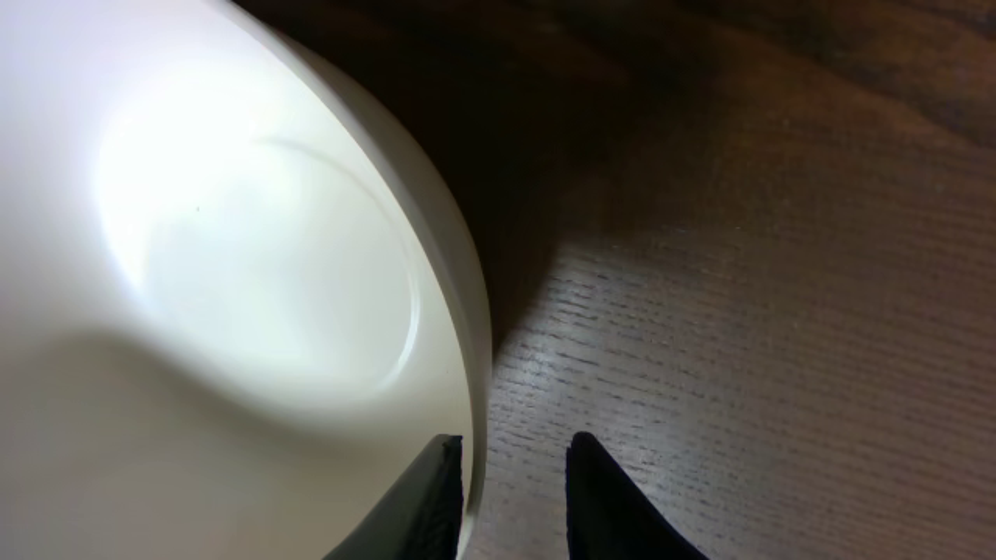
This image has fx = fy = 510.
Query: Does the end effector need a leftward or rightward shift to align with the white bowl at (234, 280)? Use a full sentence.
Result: Aligning the TCP with the white bowl at (234, 280) requires a shift to the left.
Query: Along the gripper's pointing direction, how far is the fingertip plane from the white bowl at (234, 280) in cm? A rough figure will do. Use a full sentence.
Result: For the fingertips to be even with the white bowl at (234, 280), the arm must advance 8 centimetres.
